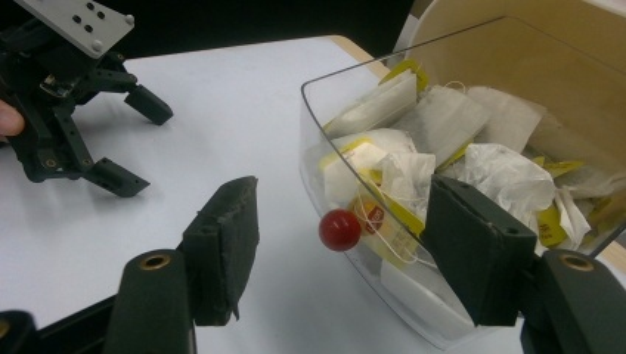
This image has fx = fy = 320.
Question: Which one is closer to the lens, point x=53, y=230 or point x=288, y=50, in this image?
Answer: point x=53, y=230

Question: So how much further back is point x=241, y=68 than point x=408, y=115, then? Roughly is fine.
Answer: 26 centimeters

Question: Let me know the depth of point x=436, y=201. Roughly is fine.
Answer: 9 centimeters

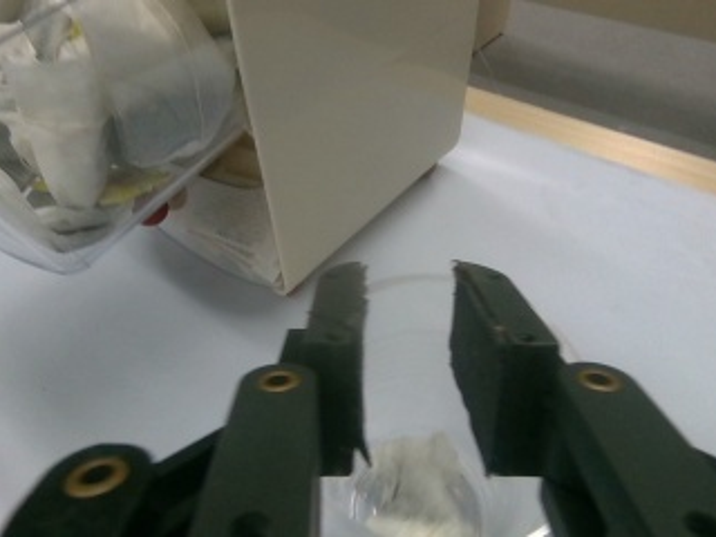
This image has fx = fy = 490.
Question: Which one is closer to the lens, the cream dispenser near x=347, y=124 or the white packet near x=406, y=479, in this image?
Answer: the white packet

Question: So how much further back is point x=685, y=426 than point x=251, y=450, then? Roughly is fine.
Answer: 14 centimeters

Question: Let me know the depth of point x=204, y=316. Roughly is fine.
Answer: 24 centimeters

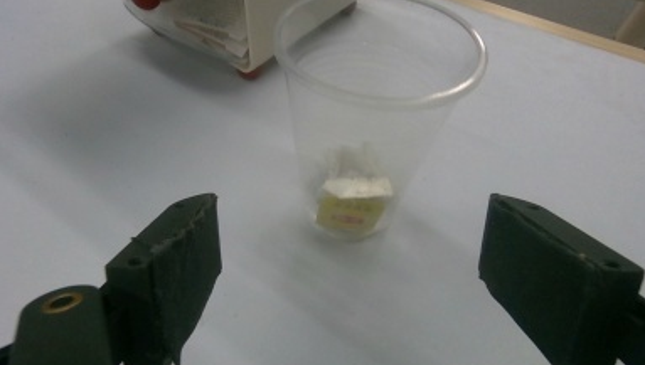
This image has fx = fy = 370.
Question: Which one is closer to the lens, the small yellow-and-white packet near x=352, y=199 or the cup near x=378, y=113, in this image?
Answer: the cup

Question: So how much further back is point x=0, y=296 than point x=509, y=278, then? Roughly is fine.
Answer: 7 centimeters

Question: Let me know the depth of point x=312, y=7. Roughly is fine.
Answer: 14 centimeters

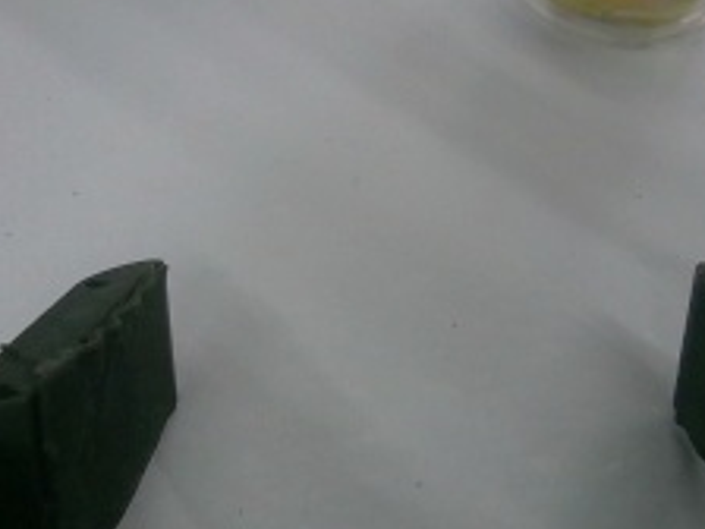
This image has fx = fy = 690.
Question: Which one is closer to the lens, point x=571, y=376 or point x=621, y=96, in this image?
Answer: point x=571, y=376

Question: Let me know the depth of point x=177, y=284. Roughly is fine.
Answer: 11 centimeters

